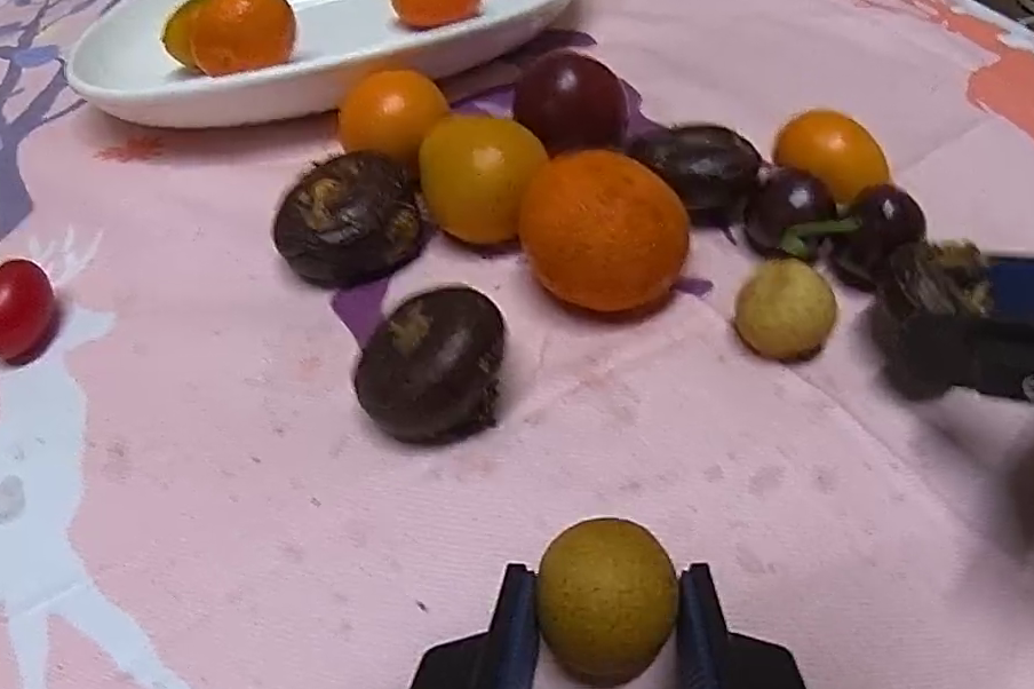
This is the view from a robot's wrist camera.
Question: How wide is the yellow-green fruit at (x=604, y=572), so I know how far to open the claw? No need to be exact.
Answer: 22 mm.

Question: What's nearer the camera in this picture, the small orange fruit at (x=604, y=231) or the yellow-green fruit at (x=604, y=572)?
(1) the yellow-green fruit
(2) the small orange fruit
Answer: (1)

Question: With the gripper opened to 80 mm, will the small orange fruit at (x=604, y=231) fit between the fingers?
(1) Yes
(2) No
Answer: (1)

Question: How far away from the viewer does the red cherry tomato at (x=14, y=303) sit?
(1) 250 mm
(2) 153 mm
Answer: (2)

